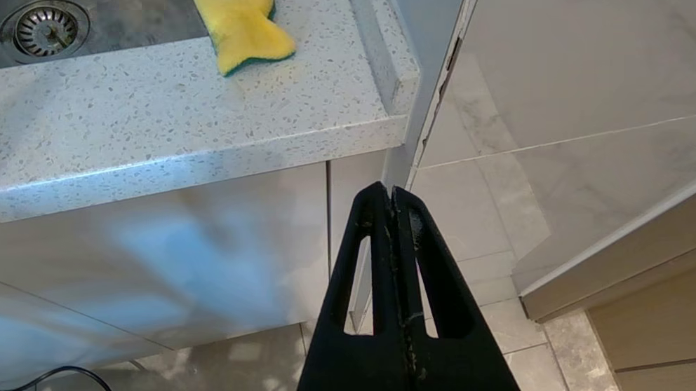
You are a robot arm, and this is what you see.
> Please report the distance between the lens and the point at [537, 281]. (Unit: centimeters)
Depth: 94.5 cm.
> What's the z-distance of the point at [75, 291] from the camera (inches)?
Somewhere near 20.9 in.
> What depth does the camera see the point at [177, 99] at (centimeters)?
32.3 cm, roughly.
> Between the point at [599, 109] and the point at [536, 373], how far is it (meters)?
Estimated: 0.811 m.
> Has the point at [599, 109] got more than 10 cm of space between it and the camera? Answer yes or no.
yes
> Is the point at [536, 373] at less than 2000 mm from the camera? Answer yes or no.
yes
